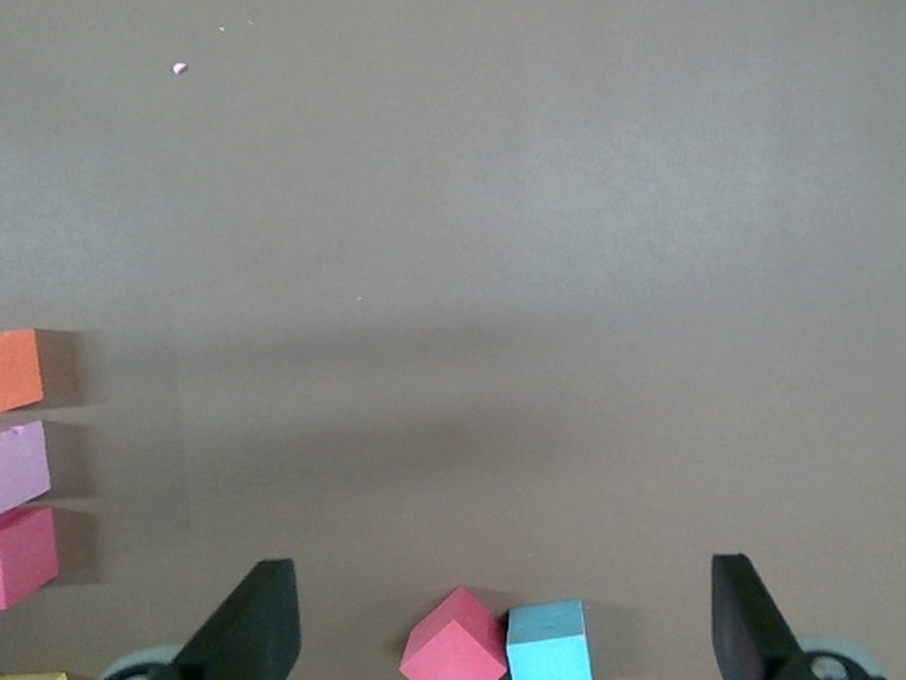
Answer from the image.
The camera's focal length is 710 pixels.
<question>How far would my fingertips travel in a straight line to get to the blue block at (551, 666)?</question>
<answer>Estimated at 440 millimeters.</answer>
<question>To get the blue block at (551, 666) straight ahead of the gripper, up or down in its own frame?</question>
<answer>You'd move down.</answer>
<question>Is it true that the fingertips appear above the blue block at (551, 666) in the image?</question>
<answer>Yes.</answer>
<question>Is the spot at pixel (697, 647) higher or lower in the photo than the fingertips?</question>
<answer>In the photo, the spot at pixel (697, 647) appears lower than the fingertips.</answer>
